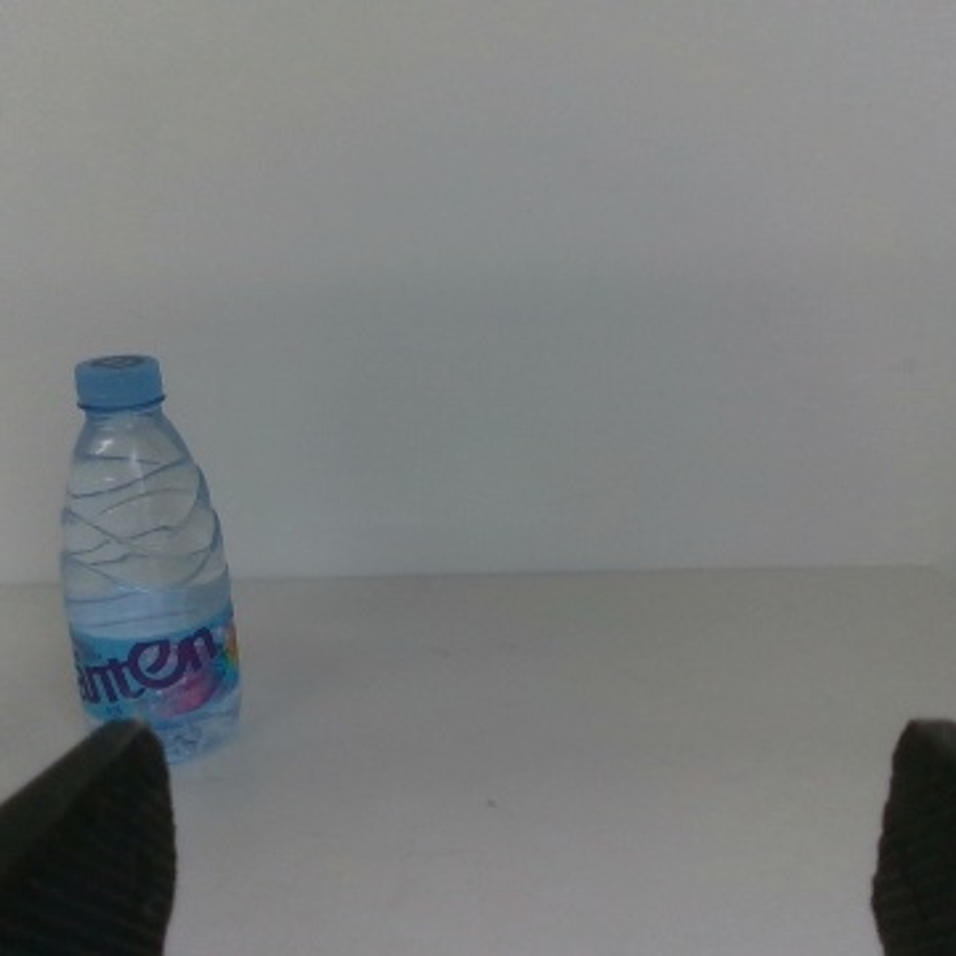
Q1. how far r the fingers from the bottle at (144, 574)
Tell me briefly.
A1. Approximately 37.2 cm.

